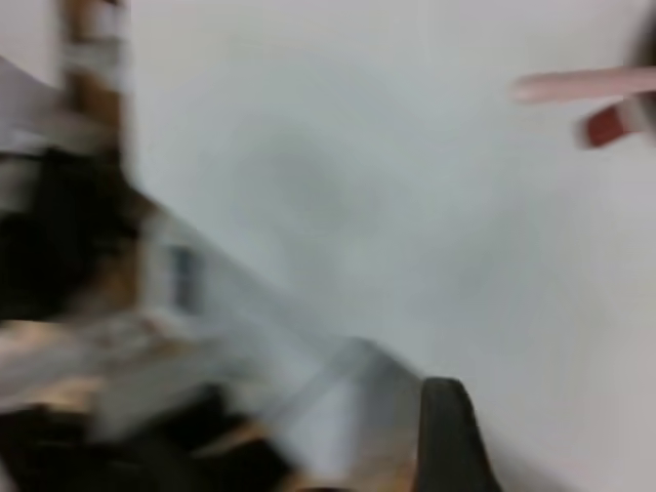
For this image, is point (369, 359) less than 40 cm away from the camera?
no

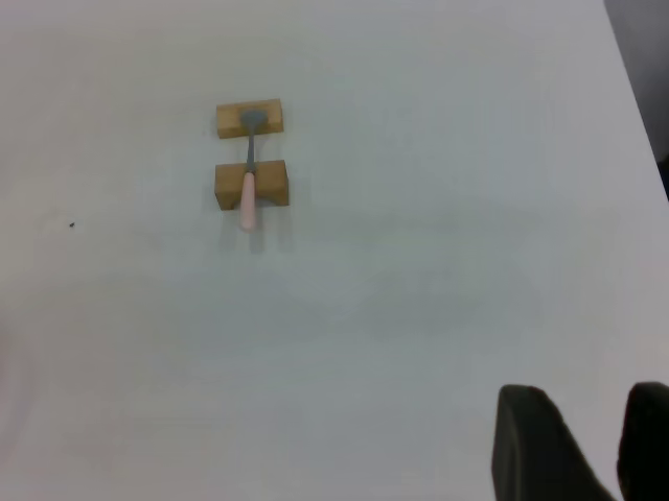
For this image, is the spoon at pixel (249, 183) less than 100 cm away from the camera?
yes

